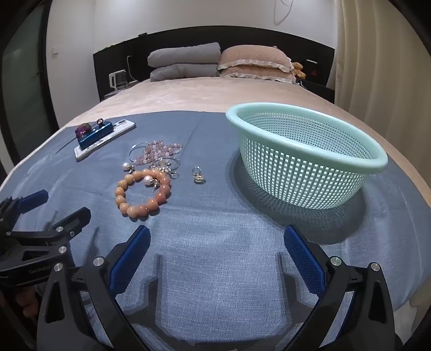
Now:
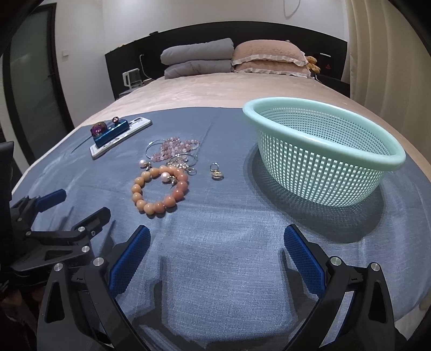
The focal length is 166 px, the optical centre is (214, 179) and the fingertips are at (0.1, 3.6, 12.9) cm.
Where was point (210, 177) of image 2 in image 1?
[192, 181]
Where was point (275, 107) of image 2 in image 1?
[258, 112]
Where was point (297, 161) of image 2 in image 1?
[278, 166]
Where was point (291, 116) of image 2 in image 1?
[274, 121]
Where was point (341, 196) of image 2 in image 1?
[322, 199]
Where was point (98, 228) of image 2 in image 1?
[77, 229]
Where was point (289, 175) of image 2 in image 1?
[270, 178]
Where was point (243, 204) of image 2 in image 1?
[225, 207]
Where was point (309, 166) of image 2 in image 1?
[291, 170]
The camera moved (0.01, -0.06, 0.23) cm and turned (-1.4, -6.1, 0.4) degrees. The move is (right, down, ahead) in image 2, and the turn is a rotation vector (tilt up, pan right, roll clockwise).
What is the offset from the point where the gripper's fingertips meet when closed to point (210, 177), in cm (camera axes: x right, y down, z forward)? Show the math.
Same point in image 1: (192, 181)
Lens distortion: small
Without the rotation = (192, 181) rotated by (1.4, 6.1, -0.4) degrees = (210, 177)
Disparity in x = 210 - 210 = 0 px, too small to triangulate
Depth ~ 19.7 cm
Right of the camera = (x - centre x) * depth / focal length = (210 - 214) * 19.7 / 166 = -0.5 cm
Down from the camera = (y - centre y) * depth / focal length = (177 - 179) * 19.7 / 166 = -0.2 cm
From the fingertips = (right, down, depth) - fingertips = (-0.5, -0.2, 19.7) - (0.1, 3.6, 12.9) = (-0.6, -3.8, 6.8) cm
Between the fingers? no
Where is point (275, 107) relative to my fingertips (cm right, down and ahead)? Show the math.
Same point in image 1: (258, 112)
Lens distortion: too large to triangulate
Depth ~ 22.4 cm
Right of the camera ~ 9.3 cm
Down from the camera ~ -11.0 cm
From the fingertips = (right, down, depth) - fingertips = (9.3, -11.0, 22.4) - (0.1, 3.6, 12.9) = (9.2, -14.6, 9.5) cm
Between the fingers? no
